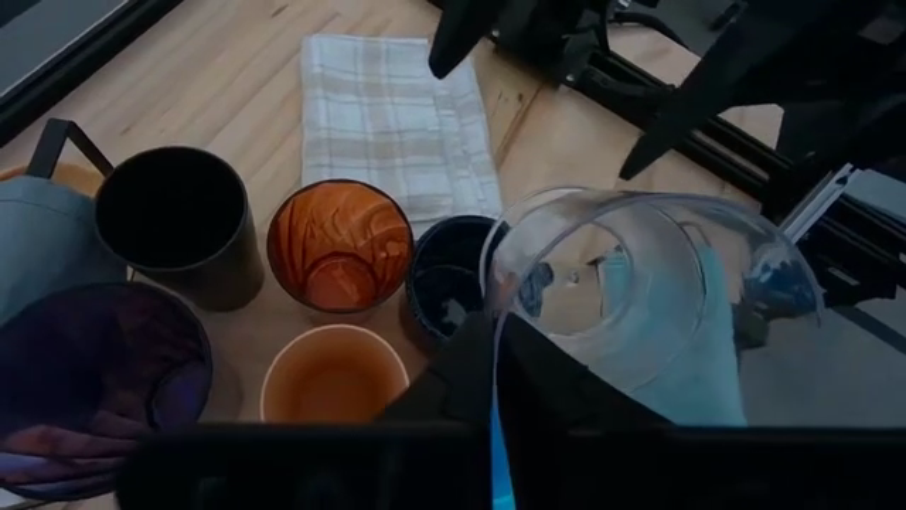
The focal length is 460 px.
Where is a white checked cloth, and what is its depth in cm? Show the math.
Location: (394, 122)
Edge pixels: (303, 135), (487, 135)
Apparent size = 487 - 303 = 184 px
Actual size: about 19.7 cm
Distance from the camera = focal length * actual size / apparent size = 460 * 19.7 / 184 = 49.2 cm
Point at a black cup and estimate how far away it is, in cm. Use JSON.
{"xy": [171, 207], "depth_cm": 28.8}
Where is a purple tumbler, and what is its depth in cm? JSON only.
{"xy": [105, 349], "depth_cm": 24.9}
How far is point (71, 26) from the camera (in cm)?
44.9
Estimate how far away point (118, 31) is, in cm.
45.9
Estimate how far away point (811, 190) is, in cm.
53.5
